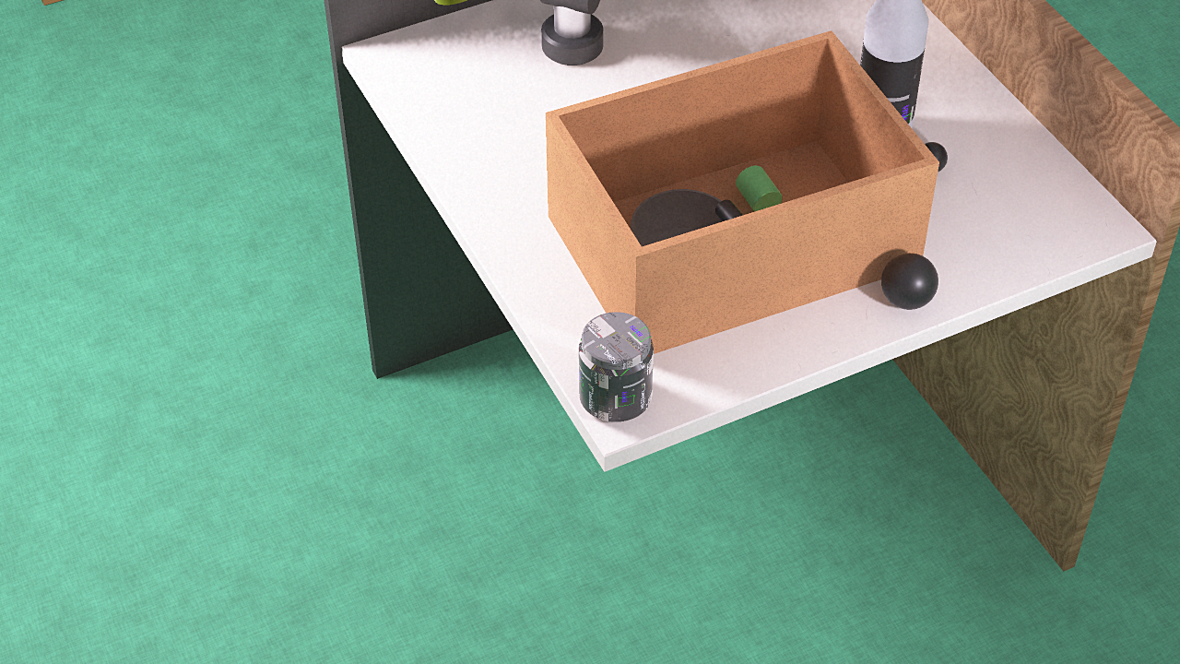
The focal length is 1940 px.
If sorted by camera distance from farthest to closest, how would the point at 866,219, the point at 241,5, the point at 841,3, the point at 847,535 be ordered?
the point at 241,5, the point at 847,535, the point at 841,3, the point at 866,219

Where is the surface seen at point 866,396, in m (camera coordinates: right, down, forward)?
(0.441, 0.102, 3.094)

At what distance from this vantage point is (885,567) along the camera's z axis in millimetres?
2868

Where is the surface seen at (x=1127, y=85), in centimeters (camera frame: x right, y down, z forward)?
(64.9, -29.7, 233.5)

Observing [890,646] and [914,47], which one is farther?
[890,646]

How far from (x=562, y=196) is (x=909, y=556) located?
0.910 meters

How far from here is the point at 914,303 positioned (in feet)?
7.398

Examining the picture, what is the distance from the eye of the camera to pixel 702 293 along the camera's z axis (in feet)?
7.230

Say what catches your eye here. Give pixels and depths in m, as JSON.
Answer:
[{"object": "jar", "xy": [616, 367], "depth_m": 2.104}, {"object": "ball", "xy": [909, 281], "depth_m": 2.242}]

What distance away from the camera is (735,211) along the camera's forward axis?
230.4 centimetres

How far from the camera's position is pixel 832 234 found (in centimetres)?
222.5

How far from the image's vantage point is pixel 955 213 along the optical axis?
2400 mm

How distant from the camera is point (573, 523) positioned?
9.596ft

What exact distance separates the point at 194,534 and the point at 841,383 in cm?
104.3

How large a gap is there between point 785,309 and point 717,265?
148mm

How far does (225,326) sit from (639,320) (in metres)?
1.249

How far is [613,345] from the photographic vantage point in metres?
2.114

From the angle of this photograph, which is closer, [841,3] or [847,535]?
[841,3]
